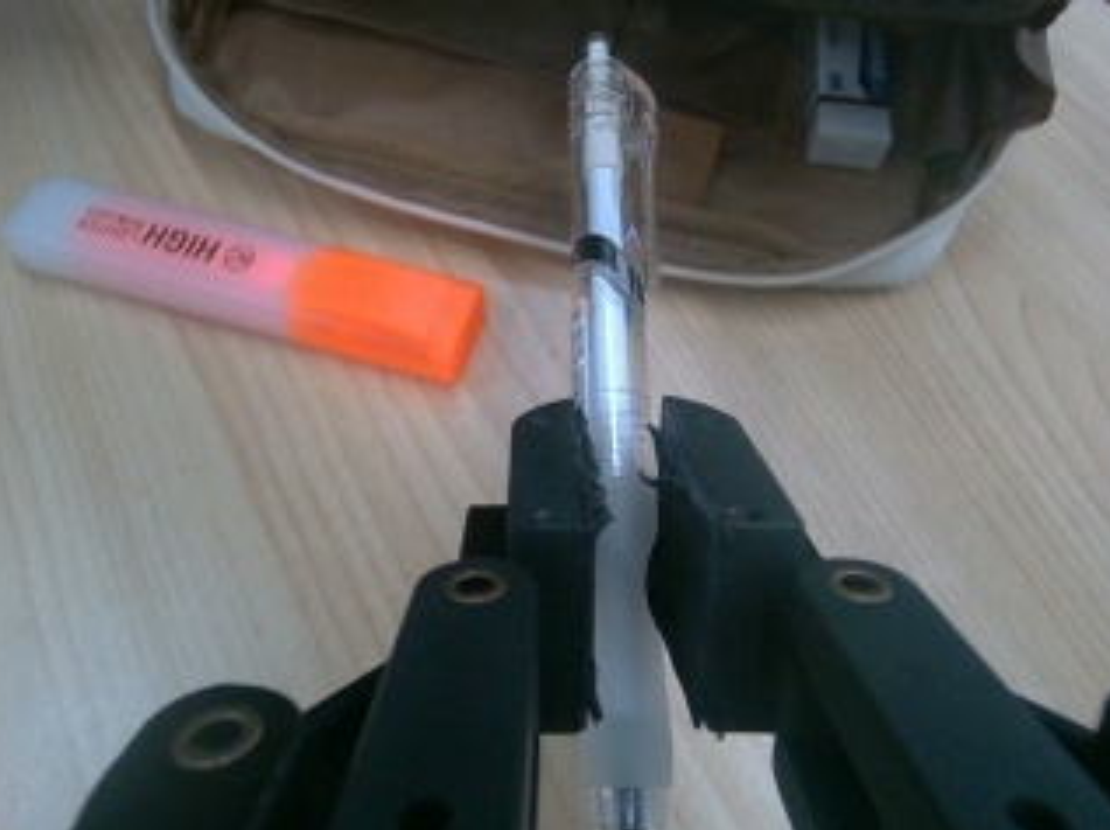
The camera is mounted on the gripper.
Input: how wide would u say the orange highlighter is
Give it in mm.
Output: 22 mm
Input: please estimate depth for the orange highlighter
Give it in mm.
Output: 174 mm
